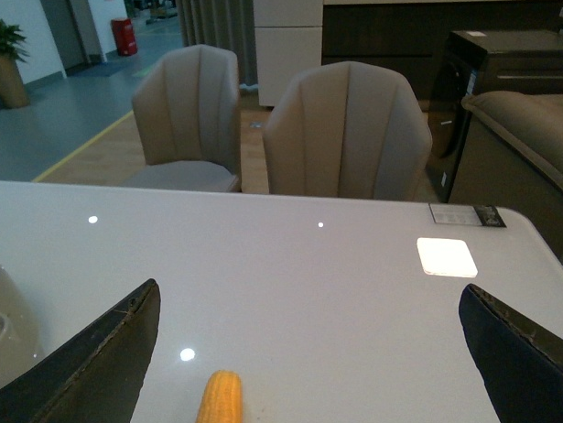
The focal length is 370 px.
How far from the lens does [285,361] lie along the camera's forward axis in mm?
471

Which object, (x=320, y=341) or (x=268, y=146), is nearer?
(x=320, y=341)

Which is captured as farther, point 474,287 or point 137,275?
point 137,275

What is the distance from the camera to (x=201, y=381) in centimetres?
44.0

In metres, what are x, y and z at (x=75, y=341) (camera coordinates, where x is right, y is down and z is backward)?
(-0.042, 0.027, -0.073)

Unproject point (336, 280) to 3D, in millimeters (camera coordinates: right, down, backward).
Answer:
(92, 115, -610)

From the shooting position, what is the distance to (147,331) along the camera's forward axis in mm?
90

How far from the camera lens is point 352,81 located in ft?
3.320

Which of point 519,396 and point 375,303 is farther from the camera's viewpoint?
point 375,303

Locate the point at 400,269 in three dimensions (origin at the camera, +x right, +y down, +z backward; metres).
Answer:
(0.206, 0.101, -0.631)

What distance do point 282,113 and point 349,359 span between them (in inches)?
27.42

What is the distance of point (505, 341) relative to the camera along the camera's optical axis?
0.268 feet

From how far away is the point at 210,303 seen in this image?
1.852 feet

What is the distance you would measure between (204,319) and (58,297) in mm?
247

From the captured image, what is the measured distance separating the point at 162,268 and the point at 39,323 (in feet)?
0.635

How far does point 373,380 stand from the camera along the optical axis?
45.1 centimetres

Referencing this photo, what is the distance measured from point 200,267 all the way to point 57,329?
8.98 inches

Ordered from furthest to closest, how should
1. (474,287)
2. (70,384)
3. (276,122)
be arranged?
1. (276,122)
2. (474,287)
3. (70,384)

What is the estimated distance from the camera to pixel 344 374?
17.98 inches

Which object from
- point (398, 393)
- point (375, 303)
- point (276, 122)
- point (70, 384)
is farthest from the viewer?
point (276, 122)

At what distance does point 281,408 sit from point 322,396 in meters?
0.052

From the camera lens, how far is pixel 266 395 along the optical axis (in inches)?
16.86

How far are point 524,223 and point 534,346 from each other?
79.5cm
